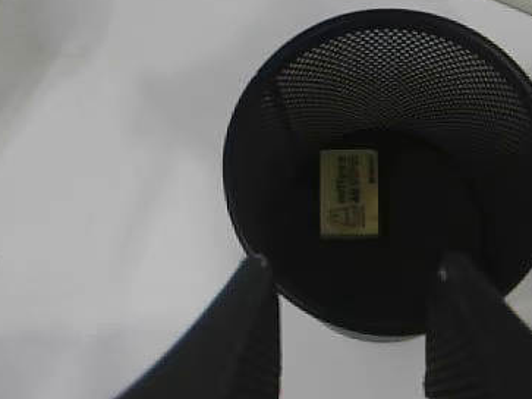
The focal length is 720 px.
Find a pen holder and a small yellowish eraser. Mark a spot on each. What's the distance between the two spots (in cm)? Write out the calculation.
Pen holder: at (436, 220), depth ≈ 26.9 cm
Small yellowish eraser: at (351, 192), depth ≈ 26.3 cm
Offset across the image ≈ 3.4 cm
Depth offset = 26.9 - 26.3 = 0.6 cm
Distance = √(offset across the image² + depth offset²) = √(3.4² + 0.6²) = 3.5 cm
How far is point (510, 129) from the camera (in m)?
0.197
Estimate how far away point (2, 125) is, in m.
0.290
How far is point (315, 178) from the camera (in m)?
0.274
